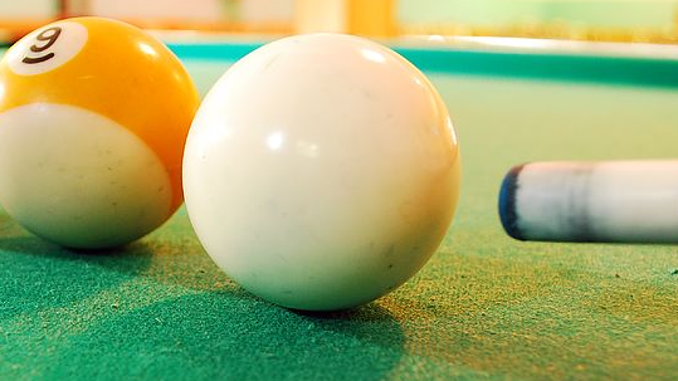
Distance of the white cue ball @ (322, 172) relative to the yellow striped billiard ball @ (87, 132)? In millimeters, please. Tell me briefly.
Roughly 73mm in a straight line.
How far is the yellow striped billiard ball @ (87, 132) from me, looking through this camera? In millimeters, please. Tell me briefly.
Maybe 330mm.
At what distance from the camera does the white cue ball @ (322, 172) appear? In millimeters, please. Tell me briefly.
Close to 283mm.
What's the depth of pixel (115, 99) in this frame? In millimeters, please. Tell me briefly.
Estimated at 330mm.
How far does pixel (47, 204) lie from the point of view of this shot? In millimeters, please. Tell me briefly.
Depth: 342mm.
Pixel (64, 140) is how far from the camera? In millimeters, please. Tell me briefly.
Approximately 331mm.
